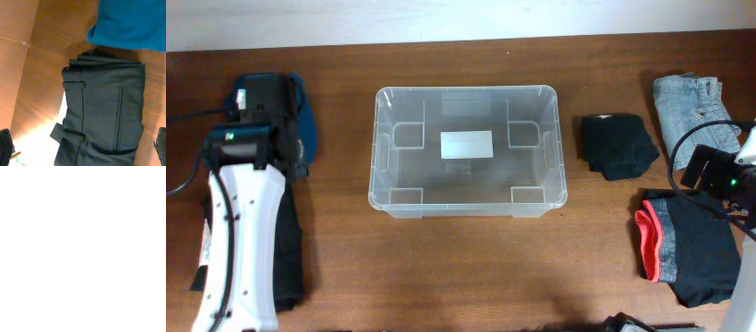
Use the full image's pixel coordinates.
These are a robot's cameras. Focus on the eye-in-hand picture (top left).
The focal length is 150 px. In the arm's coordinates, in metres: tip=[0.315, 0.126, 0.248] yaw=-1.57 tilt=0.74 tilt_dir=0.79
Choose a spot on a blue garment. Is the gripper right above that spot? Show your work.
Blue garment: pixel (145, 23)
Spot straight below the gripper: (151, 104)
Error right in the picture: about -0.003 m
Error up in the picture: about 0.157 m
Picture right, in the arm's axes = (cos(yaw), sin(yaw)) = (cos(-1.57), sin(-1.57)) = (0.001, -1.000)
Picture up, in the arm's axes = (-sin(yaw), cos(yaw)) = (1.000, 0.001)
Move = error right * picture right + error up * picture up = -0.003 * (0.001, -1.000) + 0.157 * (1.000, 0.001) = (0.157, 0.003) m
Target = tip + move = (0.315, 0.126) + (0.157, 0.003) = (0.472, 0.129) m
Distance to move = sqrt(0.157^2 + 0.003^2) = 0.157 m
Lined up (within 0.02 m)? 0.157 >= 0.02, so no
